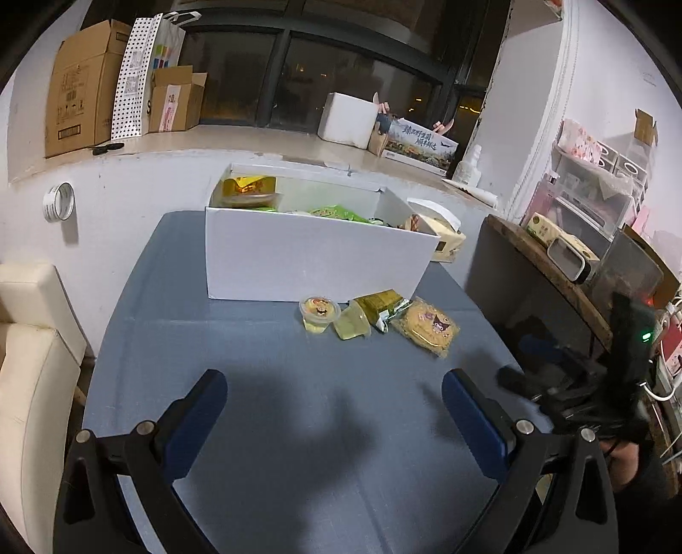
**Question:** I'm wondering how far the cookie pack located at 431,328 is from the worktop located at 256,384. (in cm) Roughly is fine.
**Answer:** 23 cm.

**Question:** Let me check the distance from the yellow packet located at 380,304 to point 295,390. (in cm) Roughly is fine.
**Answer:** 15 cm.

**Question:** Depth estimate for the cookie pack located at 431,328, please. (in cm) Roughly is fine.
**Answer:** 34 cm.

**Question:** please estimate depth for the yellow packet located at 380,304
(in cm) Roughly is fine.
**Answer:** 33 cm.

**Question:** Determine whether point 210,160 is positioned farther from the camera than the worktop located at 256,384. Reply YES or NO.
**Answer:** YES.

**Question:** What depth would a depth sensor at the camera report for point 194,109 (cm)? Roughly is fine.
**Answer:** 60 cm.

